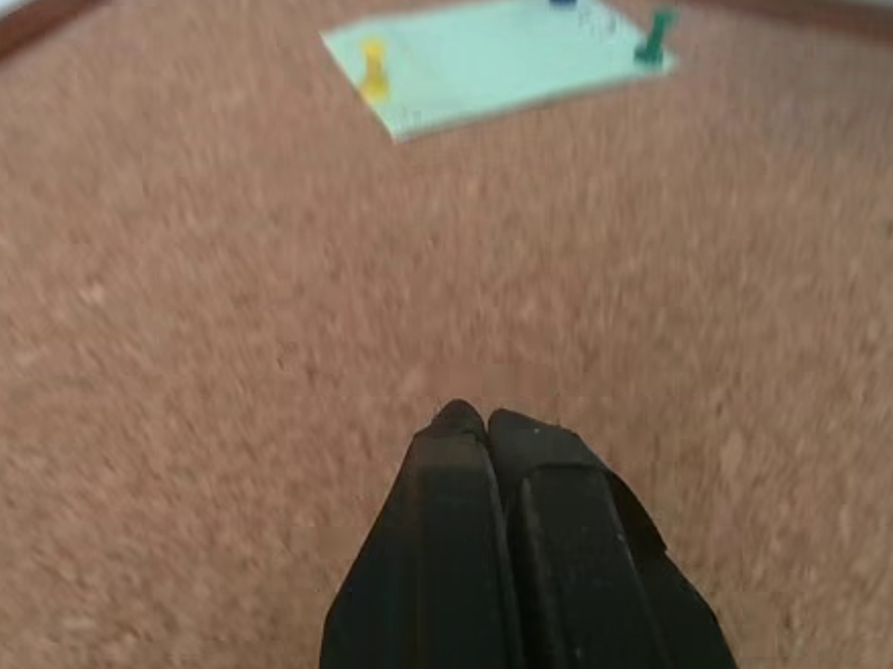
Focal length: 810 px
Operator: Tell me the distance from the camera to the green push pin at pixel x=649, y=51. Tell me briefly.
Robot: Somewhere near 19.4 cm.
